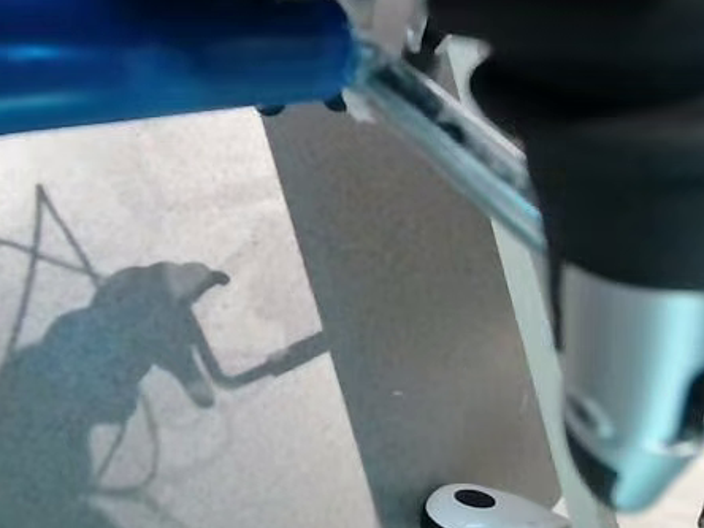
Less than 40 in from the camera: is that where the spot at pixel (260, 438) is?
Yes.
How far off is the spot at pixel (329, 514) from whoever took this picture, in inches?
Approximately 19.6 in.
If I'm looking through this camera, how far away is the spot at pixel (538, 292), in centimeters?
Approximately 41.6 cm.
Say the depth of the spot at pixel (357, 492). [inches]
Approximately 20.5 in.
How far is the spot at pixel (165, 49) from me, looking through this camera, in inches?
Approximately 3.3 in.
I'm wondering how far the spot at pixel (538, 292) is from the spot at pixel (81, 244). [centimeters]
Approximately 37.1 cm.
